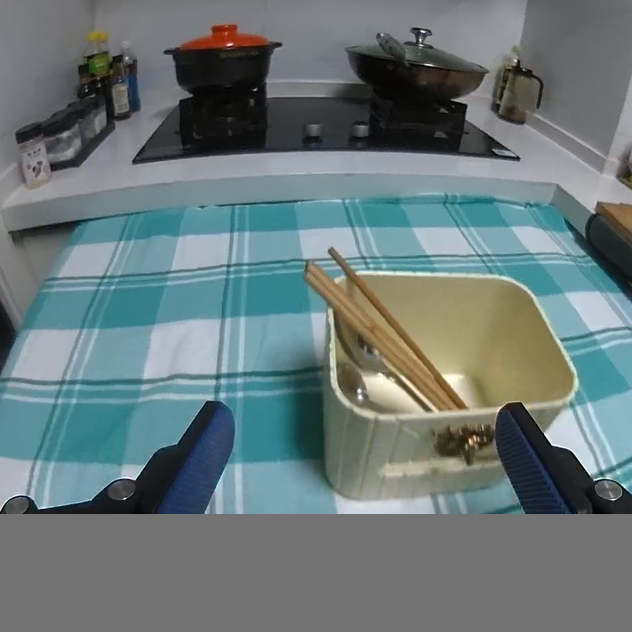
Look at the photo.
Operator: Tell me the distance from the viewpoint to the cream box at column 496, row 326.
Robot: Around 31.2 centimetres
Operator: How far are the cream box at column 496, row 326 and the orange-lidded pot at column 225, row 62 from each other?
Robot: Around 67.4 centimetres
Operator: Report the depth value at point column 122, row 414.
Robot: Around 31.7 centimetres
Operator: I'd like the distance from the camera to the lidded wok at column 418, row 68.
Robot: Around 69.4 centimetres
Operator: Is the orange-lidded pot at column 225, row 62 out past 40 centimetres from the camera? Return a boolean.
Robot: True
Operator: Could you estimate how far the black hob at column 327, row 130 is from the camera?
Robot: Around 77.2 centimetres
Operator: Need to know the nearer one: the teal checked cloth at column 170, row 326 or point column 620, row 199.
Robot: The teal checked cloth at column 170, row 326
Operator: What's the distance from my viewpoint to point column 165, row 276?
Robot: Around 48.1 centimetres
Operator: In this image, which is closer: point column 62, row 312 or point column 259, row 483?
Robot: Point column 259, row 483
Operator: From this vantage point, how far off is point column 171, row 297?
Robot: Around 44.8 centimetres
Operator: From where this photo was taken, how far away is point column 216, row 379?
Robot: Around 35.6 centimetres
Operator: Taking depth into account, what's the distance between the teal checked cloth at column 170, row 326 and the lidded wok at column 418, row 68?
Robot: Around 62.3 centimetres
